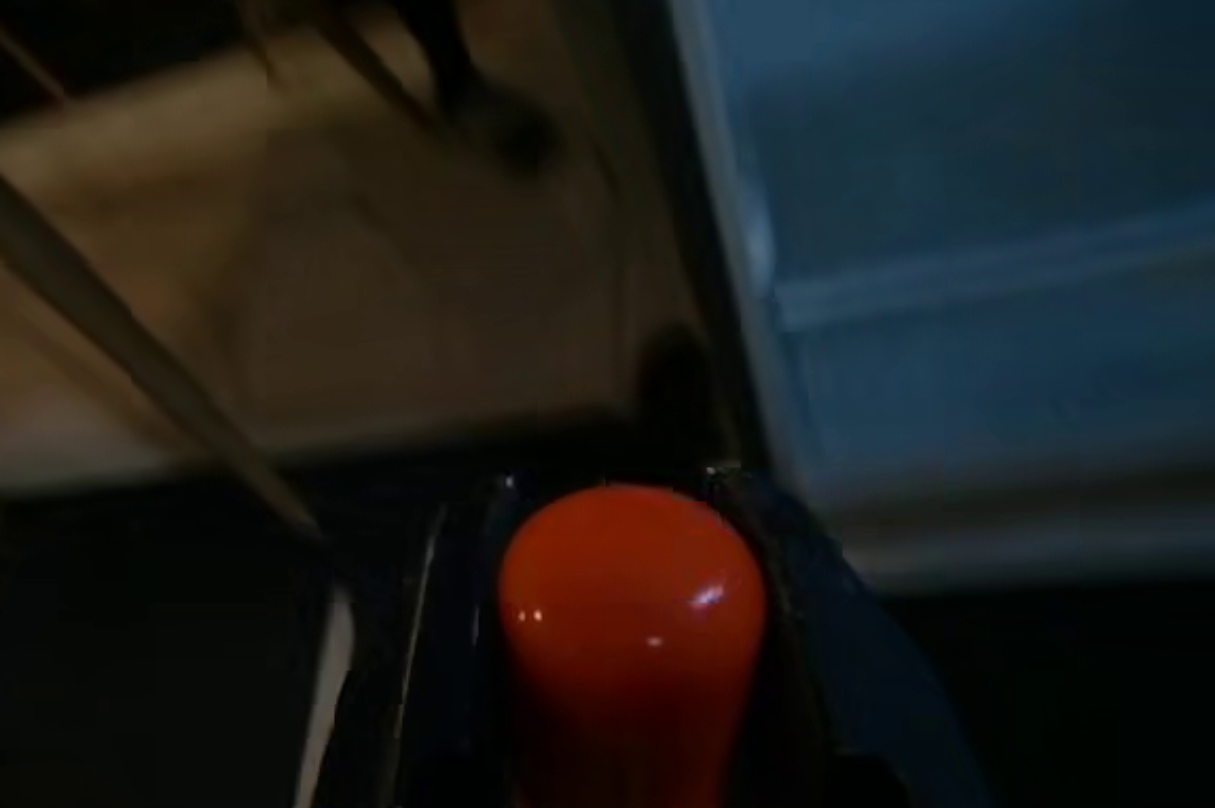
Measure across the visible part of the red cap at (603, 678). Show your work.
True size ≈ 2.1 cm
Opposite edges: (509, 678), (752, 678)
Apparent size = 752 - 509 = 243 px
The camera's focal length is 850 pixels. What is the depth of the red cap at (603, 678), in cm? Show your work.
Distance from the camera = focal length × true size / apparent size = 850 × 2.1 / 243 = 7.3 cm
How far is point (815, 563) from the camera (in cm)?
7.8
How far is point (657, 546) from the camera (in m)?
0.075
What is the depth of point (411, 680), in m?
0.070
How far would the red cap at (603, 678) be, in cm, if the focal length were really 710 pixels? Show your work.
Distance from the camera = focal length × true size / apparent size = 710 × 2.1 / 243 = 6.1 cm
